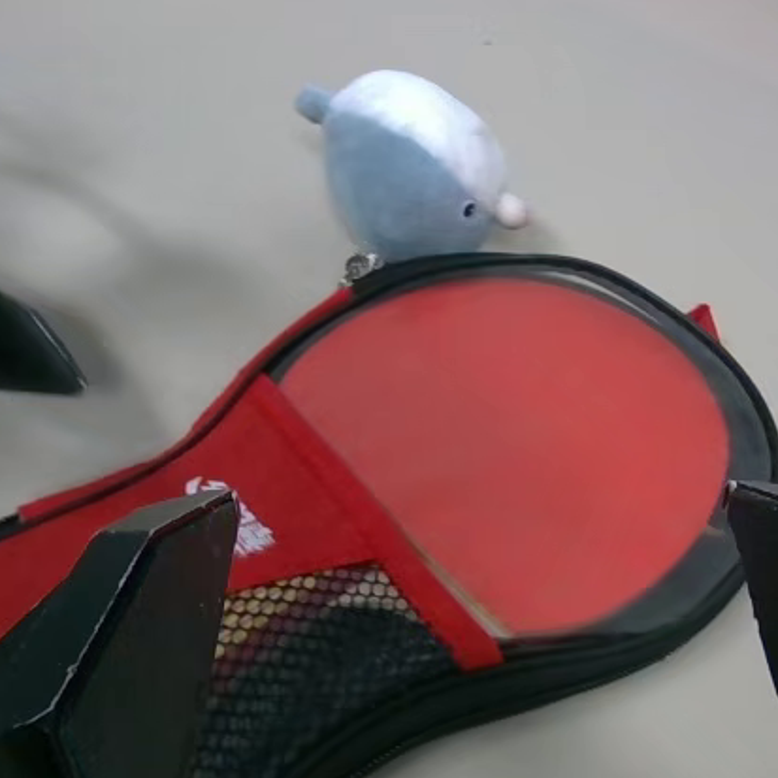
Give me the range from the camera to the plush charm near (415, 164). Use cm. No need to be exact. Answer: Around 23 cm.
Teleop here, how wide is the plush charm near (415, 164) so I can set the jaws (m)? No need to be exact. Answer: Around 0.06 m.
